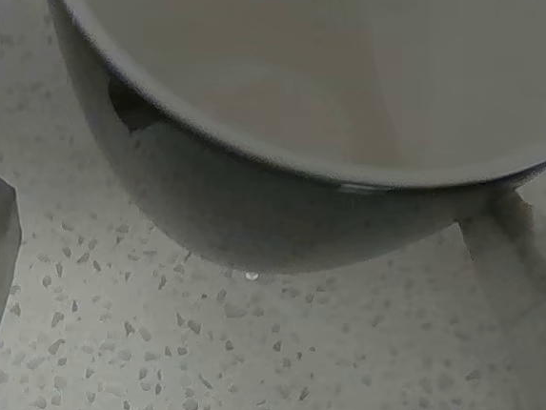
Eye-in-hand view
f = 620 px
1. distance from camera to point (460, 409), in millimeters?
around 173mm
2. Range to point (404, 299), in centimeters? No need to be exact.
around 18cm
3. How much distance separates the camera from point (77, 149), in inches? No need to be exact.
around 6in
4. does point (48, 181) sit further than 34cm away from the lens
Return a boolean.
false
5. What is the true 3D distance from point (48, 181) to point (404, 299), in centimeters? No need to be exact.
around 10cm
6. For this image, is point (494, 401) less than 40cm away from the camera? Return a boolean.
true
